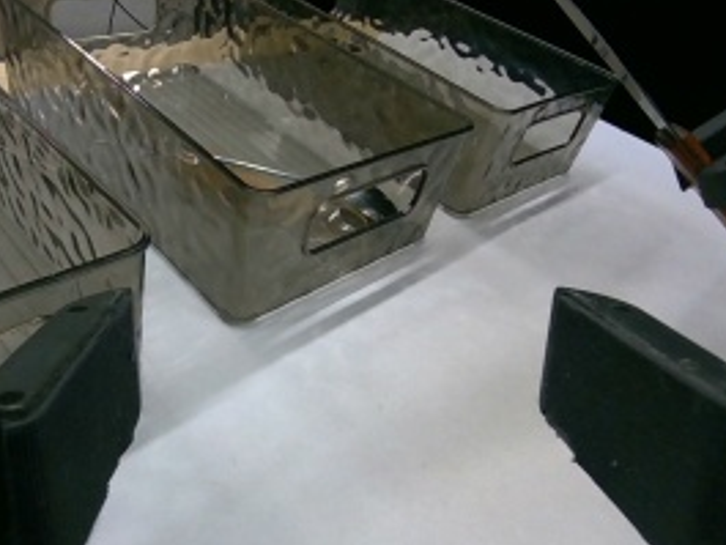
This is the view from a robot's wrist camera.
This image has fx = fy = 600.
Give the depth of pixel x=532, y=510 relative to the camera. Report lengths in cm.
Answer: 24.2
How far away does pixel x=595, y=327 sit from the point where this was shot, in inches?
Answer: 3.5
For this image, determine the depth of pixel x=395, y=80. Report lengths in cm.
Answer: 34.6
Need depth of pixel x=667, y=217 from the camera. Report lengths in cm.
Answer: 47.2
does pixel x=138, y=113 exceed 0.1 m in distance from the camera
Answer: yes
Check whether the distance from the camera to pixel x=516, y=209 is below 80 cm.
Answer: yes
